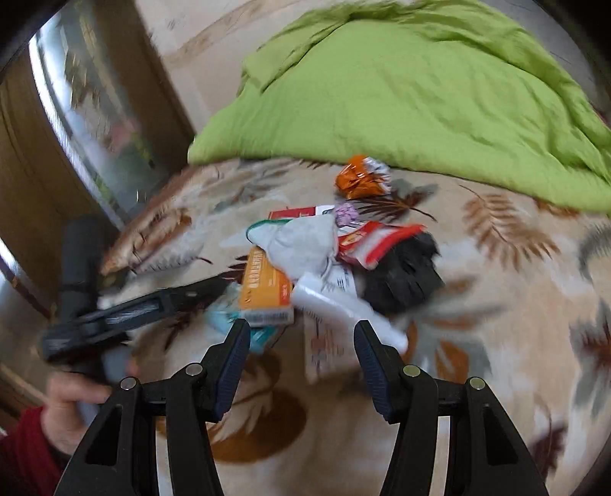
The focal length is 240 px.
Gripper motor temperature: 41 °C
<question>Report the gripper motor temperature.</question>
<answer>41 °C</answer>
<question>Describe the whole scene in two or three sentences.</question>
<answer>A heap of small items, including an orange box, a white cylindrical object, a crumpled white piece of material and some wrappers, lies on a leaf-patterned cloth. A bright green cover is bunched up behind it. Black gripper fingers reach in from the bottom, and a hand holding a second black device is at the left.</answer>
<question>Estimate the real-world distance between the crumpled orange foil wrapper at column 359, row 177 and the green quilt at column 401, row 95. Measure in cm.</question>
<answer>22.6 cm</answer>
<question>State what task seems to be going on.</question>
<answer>Picking items out of a cluttered pile</answer>
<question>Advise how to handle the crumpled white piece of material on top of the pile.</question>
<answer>Pinch a fold and lift it slowly</answer>
